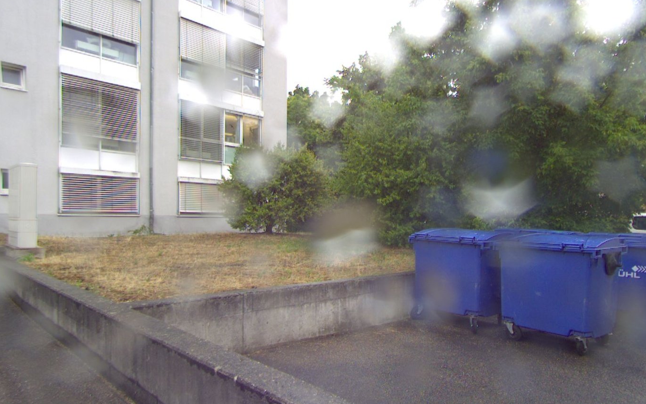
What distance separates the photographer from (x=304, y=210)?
16.6 metres

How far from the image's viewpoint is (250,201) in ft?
50.2

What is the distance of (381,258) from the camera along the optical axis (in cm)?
883

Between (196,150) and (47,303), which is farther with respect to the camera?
(196,150)

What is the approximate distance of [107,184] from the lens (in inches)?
629

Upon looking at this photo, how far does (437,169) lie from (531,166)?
223cm

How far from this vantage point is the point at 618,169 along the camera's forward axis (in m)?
10.5

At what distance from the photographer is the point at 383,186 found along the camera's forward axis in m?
12.1

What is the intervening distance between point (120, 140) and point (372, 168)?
1070cm

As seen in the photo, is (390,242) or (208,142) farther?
(208,142)

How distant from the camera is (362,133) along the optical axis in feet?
41.6

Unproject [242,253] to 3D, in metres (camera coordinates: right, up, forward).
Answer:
(-1.61, -1.00, 9.24)

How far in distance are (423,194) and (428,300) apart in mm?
5090

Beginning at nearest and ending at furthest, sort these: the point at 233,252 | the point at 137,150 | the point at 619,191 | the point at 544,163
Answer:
the point at 233,252 → the point at 544,163 → the point at 619,191 → the point at 137,150

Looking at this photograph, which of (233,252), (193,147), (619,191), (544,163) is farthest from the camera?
(193,147)

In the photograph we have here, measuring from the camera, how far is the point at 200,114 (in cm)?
1903

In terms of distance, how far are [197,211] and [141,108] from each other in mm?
4371

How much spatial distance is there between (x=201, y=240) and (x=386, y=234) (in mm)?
5099

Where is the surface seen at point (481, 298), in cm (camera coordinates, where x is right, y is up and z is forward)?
(214, -127, 638)

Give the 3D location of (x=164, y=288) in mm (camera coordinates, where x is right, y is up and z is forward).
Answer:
(-1794, -929, 5164)

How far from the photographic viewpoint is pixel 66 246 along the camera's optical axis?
31.8ft

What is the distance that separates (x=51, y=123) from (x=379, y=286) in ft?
42.4

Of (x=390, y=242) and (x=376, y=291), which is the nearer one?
(x=376, y=291)
